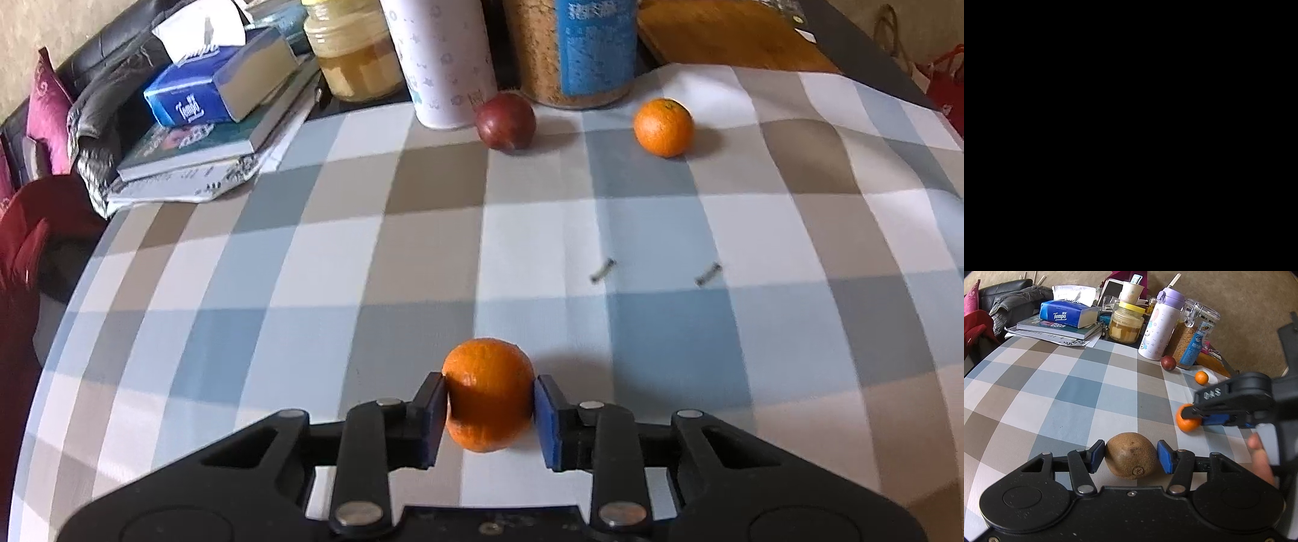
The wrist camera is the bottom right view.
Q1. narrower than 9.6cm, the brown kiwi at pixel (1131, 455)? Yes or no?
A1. Yes.

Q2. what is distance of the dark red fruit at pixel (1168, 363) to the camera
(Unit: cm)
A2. 35.4

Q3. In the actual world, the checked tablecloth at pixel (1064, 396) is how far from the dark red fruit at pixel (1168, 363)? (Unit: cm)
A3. 24.7

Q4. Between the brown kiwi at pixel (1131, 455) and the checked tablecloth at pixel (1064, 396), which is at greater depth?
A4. checked tablecloth

